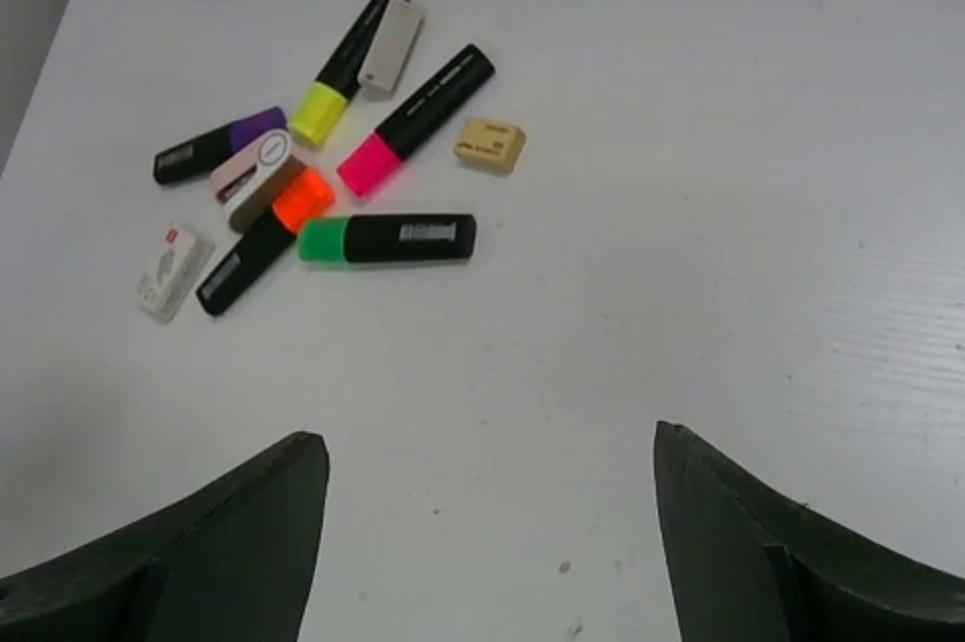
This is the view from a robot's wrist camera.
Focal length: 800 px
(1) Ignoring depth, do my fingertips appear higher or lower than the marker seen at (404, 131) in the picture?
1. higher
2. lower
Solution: 2
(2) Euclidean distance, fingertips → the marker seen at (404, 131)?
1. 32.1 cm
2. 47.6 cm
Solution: 1
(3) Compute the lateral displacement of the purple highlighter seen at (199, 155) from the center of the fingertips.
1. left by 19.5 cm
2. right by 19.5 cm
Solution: 1
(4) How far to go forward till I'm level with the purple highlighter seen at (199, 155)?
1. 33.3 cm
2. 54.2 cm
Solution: 1
